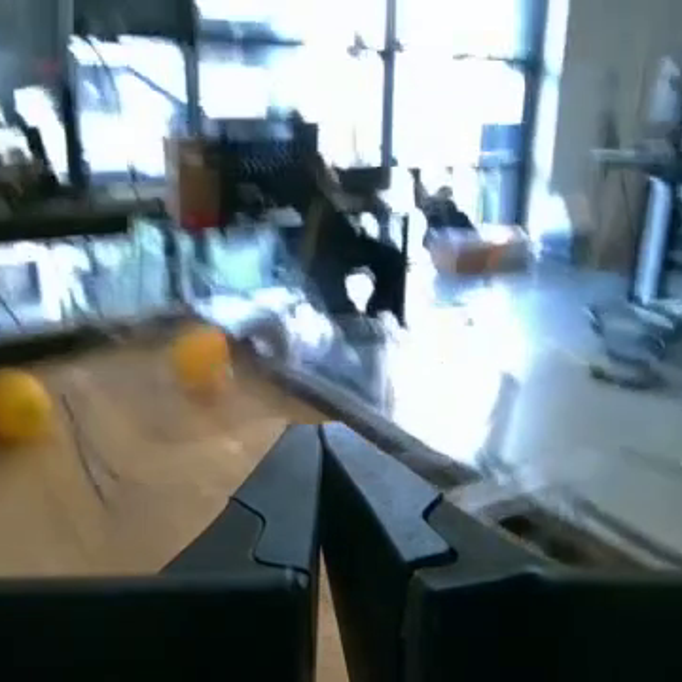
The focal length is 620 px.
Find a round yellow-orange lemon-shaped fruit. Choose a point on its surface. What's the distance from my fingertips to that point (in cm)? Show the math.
Where the fingertips would meet: pixel (324, 448), depth ~ 10.9 cm
Round yellow-orange lemon-shaped fruit: pixel (14, 396), depth ~ 52.6 cm
Forward = object depth - fingertip depth = 52.6 - 10.9 = 41.7 cm
Right of the fingertips ~ -22.5 cm
Down from the fingertips ~ 2.7 cm
Distance = sqrt(forward**2 + right**2 + down**2) = sqrt(41.7**2 + (-22.5)**2 + 2.7**2) = 47.5 cm
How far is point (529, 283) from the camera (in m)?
4.973
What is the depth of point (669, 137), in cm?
353.9
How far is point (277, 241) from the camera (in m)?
3.181
